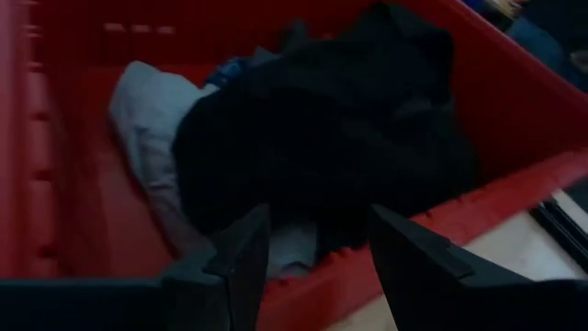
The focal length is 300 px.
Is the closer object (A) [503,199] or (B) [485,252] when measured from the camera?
(A) [503,199]

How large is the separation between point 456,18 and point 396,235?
1.875 ft

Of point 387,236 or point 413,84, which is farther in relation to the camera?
point 413,84

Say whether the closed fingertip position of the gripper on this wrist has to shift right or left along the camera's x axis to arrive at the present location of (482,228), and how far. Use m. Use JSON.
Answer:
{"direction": "right", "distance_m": 0.102}

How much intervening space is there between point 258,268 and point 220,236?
0.052 ft

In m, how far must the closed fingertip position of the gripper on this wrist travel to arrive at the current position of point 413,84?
0.341

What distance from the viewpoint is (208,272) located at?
6.0cm

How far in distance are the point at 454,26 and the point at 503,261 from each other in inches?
16.34

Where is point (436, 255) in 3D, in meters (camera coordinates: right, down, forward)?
(0.033, 0.020, 0.069)

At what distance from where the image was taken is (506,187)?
210 mm

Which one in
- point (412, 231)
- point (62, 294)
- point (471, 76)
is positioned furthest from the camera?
point (471, 76)

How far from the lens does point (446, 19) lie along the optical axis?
0.527 metres

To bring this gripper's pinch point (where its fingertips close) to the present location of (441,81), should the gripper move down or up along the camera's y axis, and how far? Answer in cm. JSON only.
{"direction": "up", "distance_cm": 14.2}

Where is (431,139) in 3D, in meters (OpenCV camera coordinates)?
(0.162, -0.035, 0.356)

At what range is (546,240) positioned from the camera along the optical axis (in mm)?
571

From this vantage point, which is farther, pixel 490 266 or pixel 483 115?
pixel 483 115

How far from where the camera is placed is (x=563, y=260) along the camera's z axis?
0.550 m

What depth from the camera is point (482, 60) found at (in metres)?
0.493

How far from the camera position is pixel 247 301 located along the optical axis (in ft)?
0.247

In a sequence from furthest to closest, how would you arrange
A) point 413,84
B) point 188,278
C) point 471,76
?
point 471,76 > point 413,84 > point 188,278

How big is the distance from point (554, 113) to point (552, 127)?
0.019 meters

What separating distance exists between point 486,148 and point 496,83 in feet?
0.352

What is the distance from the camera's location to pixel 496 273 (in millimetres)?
61

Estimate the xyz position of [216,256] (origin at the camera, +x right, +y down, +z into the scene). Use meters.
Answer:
(-0.018, 0.020, 0.067)

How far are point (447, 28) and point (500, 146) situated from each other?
0.229 m

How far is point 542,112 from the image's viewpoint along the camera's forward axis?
0.430 meters

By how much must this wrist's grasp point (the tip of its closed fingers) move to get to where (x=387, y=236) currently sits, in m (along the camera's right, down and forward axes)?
(0.017, 0.001, -0.021)
